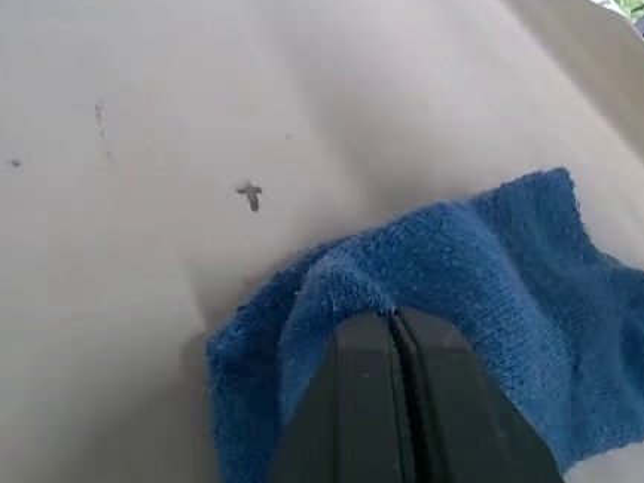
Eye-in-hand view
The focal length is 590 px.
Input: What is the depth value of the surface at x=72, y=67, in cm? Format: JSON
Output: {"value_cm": 12.9}
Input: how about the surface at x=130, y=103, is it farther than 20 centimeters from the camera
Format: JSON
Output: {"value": false}
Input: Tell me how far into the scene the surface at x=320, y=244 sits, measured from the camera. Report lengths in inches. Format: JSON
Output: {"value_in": 5.4}
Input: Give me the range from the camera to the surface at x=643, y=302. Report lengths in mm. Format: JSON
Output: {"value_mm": 186}
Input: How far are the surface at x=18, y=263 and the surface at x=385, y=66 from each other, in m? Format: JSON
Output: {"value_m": 0.151}
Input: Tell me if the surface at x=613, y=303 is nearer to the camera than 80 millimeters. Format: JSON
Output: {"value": false}
